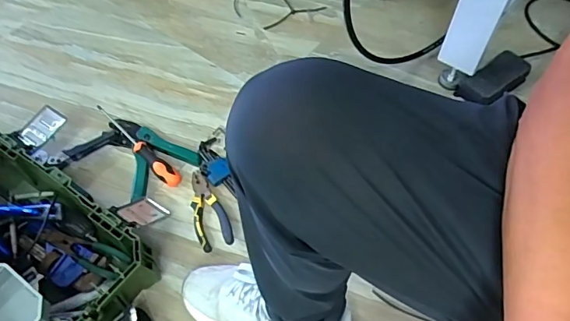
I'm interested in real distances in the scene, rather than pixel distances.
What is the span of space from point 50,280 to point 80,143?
0.954 feet

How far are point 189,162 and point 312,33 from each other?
0.482m

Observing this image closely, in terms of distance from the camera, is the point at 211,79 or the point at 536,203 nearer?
the point at 536,203

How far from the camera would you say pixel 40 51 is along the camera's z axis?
1102 mm

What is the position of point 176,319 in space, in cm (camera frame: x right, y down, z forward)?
(-17.0, 25.0, 71.9)

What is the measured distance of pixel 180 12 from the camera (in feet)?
3.876

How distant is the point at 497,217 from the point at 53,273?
2.259ft

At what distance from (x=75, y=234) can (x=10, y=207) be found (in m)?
0.113

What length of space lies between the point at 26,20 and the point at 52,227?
2.251 ft

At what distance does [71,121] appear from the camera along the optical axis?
0.953m

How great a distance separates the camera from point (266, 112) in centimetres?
32.3

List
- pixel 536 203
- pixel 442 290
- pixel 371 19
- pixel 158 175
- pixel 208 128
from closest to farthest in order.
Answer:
1. pixel 536 203
2. pixel 442 290
3. pixel 158 175
4. pixel 208 128
5. pixel 371 19

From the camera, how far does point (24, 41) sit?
1.127 m

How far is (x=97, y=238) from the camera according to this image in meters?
0.772

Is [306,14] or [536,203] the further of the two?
[306,14]

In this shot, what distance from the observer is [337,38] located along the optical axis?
1.137 meters

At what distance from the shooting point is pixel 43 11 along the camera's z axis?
1210 mm

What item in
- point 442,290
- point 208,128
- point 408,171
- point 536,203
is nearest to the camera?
point 536,203

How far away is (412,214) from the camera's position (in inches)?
12.35

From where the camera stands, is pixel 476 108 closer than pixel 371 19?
Yes

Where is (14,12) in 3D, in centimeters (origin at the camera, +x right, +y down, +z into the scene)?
(-71.1, -38.7, 120.4)

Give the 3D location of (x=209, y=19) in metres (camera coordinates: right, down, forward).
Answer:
(-0.191, -0.358, 1.168)

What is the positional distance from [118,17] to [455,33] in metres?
0.820
